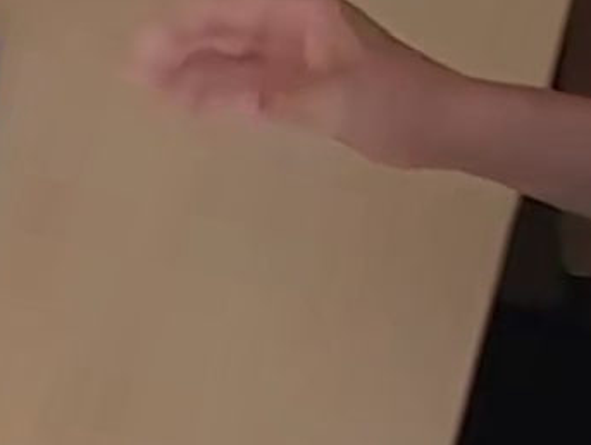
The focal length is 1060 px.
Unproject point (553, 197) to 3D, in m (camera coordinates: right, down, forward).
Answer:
(0.131, -0.013, 0.528)

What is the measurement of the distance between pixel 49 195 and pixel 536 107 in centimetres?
25.3

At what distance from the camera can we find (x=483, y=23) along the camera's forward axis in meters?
0.793

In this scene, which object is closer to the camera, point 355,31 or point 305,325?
point 355,31

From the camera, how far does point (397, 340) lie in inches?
23.38

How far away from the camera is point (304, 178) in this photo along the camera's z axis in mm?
577

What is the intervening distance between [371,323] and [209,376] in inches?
3.67

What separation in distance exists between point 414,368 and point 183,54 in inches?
8.64

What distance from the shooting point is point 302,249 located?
584 mm

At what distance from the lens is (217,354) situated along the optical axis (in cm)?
58.1

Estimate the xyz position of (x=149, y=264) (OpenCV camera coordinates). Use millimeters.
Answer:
(-77, 22, 572)

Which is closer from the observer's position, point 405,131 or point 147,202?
point 405,131

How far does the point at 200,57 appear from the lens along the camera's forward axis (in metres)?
0.507

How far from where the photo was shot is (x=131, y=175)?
56.2cm

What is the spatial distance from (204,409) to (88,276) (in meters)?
0.094

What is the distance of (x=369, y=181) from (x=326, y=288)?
64mm

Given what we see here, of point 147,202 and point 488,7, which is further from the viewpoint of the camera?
point 488,7

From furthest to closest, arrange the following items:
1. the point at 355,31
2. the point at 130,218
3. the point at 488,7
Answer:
the point at 488,7, the point at 130,218, the point at 355,31

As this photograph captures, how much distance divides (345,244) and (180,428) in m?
0.132

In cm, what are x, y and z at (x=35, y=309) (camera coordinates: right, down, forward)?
(-13.3, 4.4, 56.0)

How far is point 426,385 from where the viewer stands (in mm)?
593

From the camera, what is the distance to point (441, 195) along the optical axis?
0.583 metres

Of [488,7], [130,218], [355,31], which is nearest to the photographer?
[355,31]
